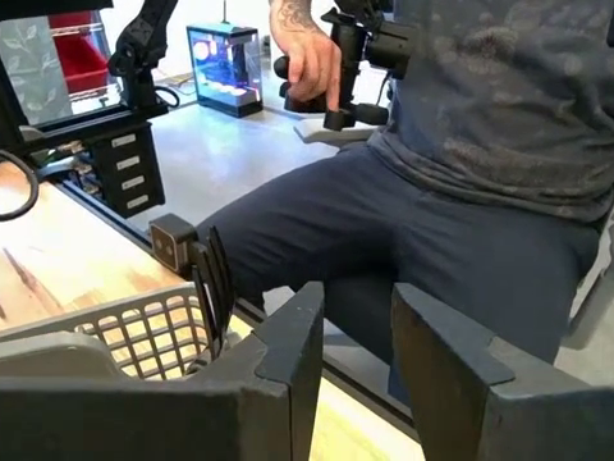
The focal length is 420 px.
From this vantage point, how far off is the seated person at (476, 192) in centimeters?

65.6

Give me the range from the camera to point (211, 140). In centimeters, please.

274.4

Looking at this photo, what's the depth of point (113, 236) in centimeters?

51.5

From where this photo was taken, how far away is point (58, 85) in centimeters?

248.4

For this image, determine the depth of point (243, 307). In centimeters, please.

40.9

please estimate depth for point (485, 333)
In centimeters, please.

7.5

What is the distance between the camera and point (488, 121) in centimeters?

62.5

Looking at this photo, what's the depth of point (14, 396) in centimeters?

3.4

